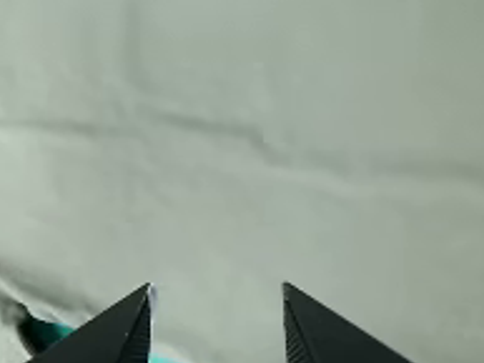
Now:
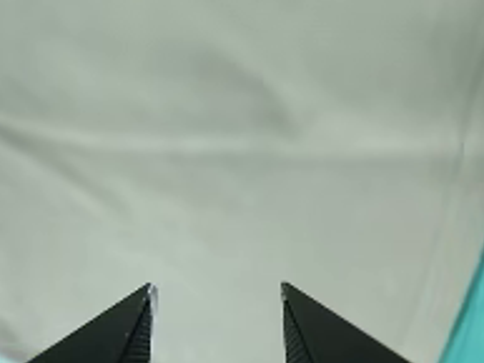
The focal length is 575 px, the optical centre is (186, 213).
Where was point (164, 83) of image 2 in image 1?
[335, 84]
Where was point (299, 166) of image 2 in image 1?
[461, 168]
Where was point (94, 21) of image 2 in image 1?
[278, 25]
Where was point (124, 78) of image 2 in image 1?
[296, 78]
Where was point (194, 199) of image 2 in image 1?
[345, 196]
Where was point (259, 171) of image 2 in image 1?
[418, 171]
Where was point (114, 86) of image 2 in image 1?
[285, 85]
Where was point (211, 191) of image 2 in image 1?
[365, 190]
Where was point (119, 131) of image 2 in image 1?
[281, 128]
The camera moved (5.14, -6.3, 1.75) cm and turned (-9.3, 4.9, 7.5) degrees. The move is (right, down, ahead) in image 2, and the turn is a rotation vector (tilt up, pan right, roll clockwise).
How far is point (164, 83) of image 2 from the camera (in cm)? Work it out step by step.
In image 1: (335, 84)
Lens distortion: small
With the camera's turn undone = (335, 84) rotated by (9.3, -4.9, -7.5) degrees = (265, -31)
Parallax in y = -31 - 83 = -114 px
Pixels from centre = -31 - 213 = -244 px
Depth = (focal length * move down - pixels from centre * move ahead) / parallax = (575 * (-6.3) - (-244) * 1.75) / (-114) = (-3622.5 - (-427)) / (-114) = -3195.5 / (-114) = 28.0 cm
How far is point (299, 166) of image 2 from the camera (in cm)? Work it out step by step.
In image 1: (461, 168)
Lens distortion: small
With the camera's turn undone = (461, 168) rotated by (9.3, -4.9, -7.5) degrees = (396, 43)
Parallax in y = 43 - 166 = -123 px
Pixels from centre = 43 - 213 = -170 px
Depth = (focal length * move down - pixels from centre * move ahead) / parallax = (575 * (-6.3) - (-170) * 1.75) / (-123) = (-3622.5 - (-297.5)) / (-123) = -3325 / (-123) = 27.0 cm
